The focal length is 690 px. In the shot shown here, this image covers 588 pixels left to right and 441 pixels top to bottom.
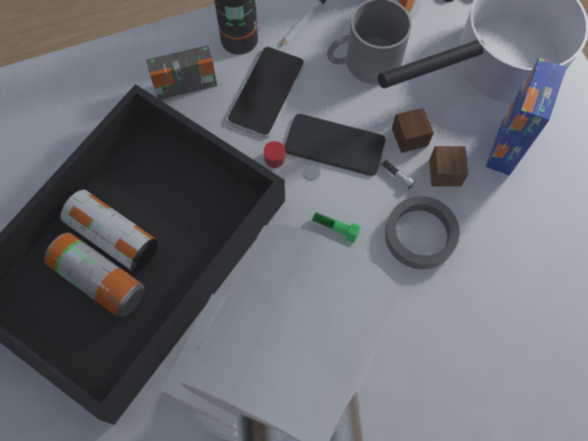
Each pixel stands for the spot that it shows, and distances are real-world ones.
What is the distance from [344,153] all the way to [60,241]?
1.371 ft

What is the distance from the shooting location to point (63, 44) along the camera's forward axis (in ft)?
6.977

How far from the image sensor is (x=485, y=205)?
0.993 metres

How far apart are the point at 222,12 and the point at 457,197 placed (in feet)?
1.423

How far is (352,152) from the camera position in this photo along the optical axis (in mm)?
1013

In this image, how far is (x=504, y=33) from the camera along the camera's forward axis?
3.592 ft

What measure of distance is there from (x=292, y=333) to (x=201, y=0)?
1977mm

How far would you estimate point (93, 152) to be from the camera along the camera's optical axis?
95.9cm

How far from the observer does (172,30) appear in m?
1.097

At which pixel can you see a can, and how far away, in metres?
(94, 275), 0.894 metres

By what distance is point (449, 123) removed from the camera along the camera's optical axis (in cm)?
104.1

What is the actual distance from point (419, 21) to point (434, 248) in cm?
38.6

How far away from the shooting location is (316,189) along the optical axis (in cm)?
100.0

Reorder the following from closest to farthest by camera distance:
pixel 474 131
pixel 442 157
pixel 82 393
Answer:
pixel 82 393 → pixel 442 157 → pixel 474 131

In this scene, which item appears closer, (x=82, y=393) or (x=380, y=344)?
(x=82, y=393)

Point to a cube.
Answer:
(412, 130)

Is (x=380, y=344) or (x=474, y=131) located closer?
(x=380, y=344)

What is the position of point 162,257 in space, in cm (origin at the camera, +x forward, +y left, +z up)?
(95.8, 18.4, -5.2)

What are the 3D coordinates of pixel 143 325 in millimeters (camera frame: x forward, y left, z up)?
(924, 202, -142)
